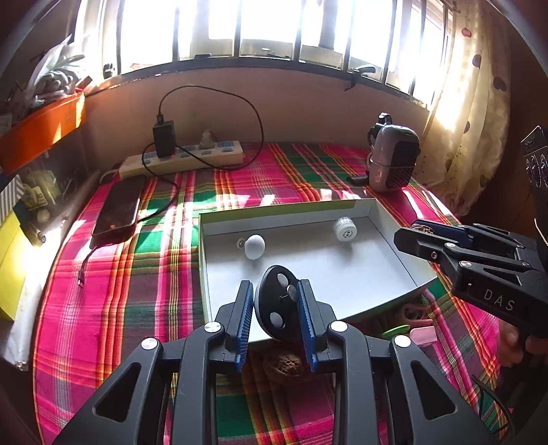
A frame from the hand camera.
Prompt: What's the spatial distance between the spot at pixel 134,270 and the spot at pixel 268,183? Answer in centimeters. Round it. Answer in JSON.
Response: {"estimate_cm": 24}

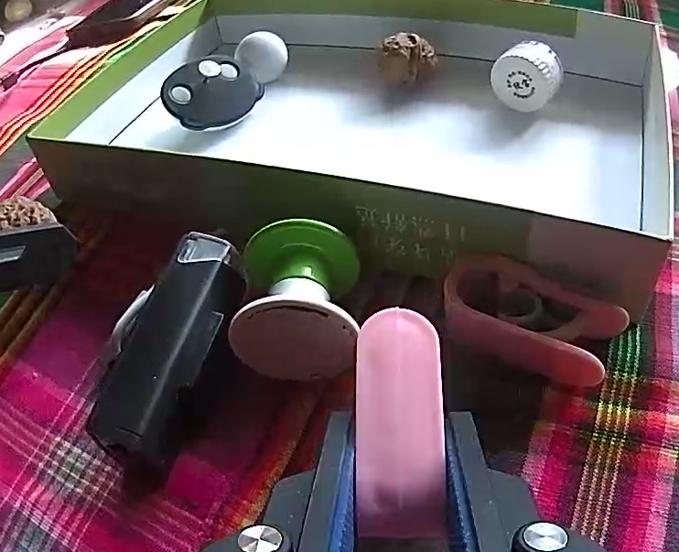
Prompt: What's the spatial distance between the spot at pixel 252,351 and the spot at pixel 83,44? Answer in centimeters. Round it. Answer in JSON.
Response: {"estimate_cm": 35}

